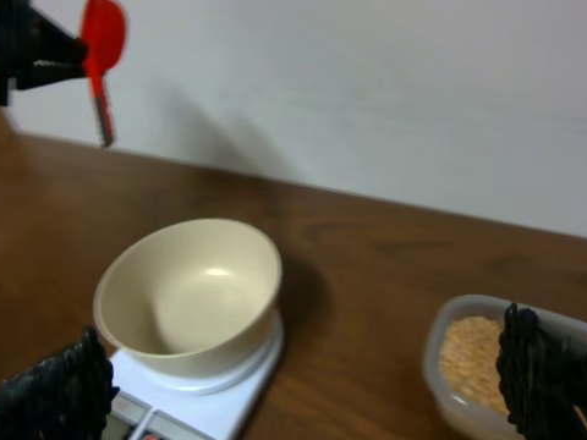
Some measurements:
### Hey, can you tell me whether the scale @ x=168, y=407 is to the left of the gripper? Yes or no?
Yes

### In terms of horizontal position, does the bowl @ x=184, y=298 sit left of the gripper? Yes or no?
Yes

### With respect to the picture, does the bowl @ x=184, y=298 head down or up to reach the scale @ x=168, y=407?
Down

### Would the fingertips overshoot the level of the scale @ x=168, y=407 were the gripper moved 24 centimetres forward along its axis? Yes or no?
Yes

